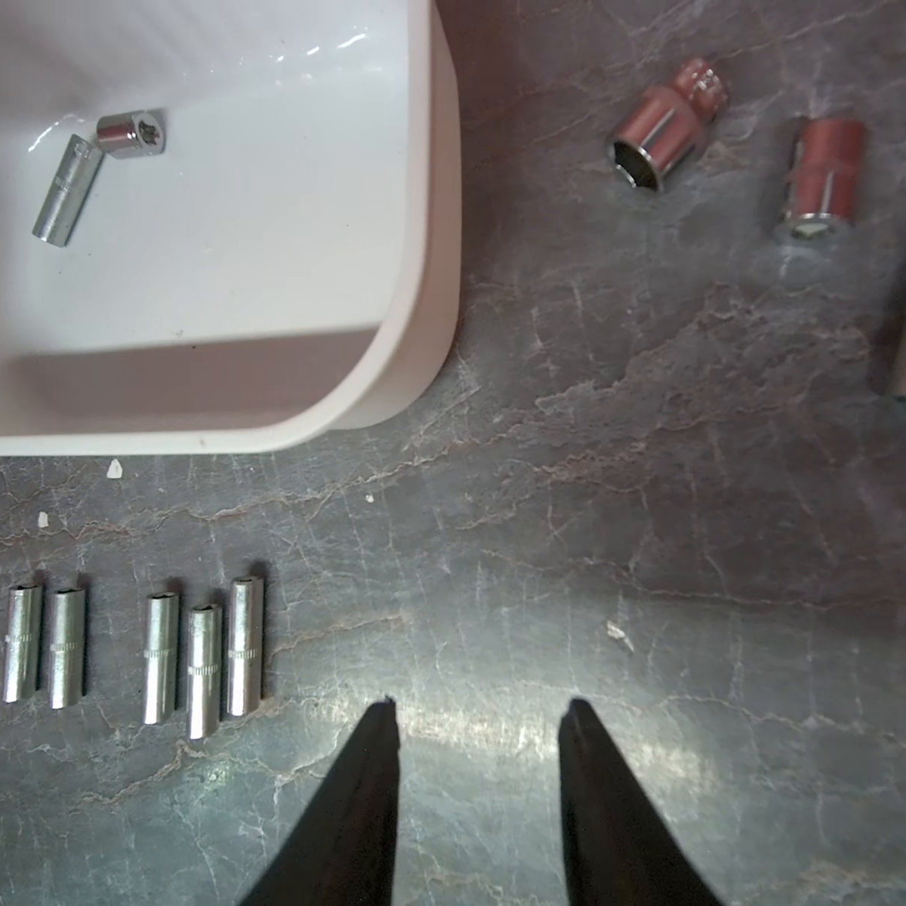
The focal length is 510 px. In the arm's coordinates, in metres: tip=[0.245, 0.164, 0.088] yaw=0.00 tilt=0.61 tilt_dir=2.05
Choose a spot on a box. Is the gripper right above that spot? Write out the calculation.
Box: pixel (423, 235)
Going straight down, the gripper lands at: (546, 624)
Offset right in the image ≈ -0.017 m
Offset up in the image ≈ 0.098 m
Image right, in the arm's axes = (cos(yaw), sin(yaw)) = (cos(0.00), sin(0.00)) = (1.000, 0.000)
Image up, in the arm's axes = (-sin(yaw), cos(yaw)) = (0.000, 1.000)
Move = offset right · image right + offset up · image up = -0.017 · (1.000, 0.000) + 0.098 · (0.000, 1.000) = (-0.017, 0.098) m
Target = tip + move = (0.245, 0.164) + (-0.017, 0.098) = (0.228, 0.262) m
Distance to move = √((-0.017)² + 0.098²) = 0.099 m
Lined up (within 0.02 m)? 0.099 ≥ 0.02, so no
